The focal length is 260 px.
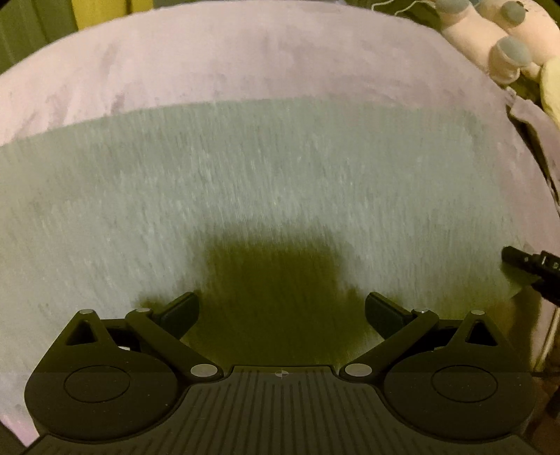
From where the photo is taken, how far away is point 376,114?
0.246m

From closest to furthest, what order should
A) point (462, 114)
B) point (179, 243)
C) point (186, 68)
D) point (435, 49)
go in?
1. point (179, 243)
2. point (186, 68)
3. point (462, 114)
4. point (435, 49)

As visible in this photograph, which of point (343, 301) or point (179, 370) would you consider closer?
point (179, 370)

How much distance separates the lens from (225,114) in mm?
207

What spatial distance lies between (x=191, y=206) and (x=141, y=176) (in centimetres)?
4.9

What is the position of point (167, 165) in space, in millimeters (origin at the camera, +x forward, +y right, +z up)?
(181, -85, 50)

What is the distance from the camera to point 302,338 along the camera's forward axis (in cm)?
16.1

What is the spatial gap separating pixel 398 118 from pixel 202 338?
0.281m

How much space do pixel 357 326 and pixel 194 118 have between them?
208mm

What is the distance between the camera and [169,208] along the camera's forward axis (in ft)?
0.558

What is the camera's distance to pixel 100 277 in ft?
0.474

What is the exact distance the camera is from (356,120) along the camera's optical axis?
0.235 meters

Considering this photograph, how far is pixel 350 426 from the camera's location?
42mm

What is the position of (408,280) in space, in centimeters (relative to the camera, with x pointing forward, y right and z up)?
(18.6, 10.1, -3.9)

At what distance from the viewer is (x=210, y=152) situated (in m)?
0.191

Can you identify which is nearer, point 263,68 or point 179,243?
point 179,243

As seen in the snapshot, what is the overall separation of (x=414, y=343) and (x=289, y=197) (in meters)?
0.139

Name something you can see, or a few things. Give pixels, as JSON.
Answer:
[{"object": "pink plush toy", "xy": [497, 39]}]
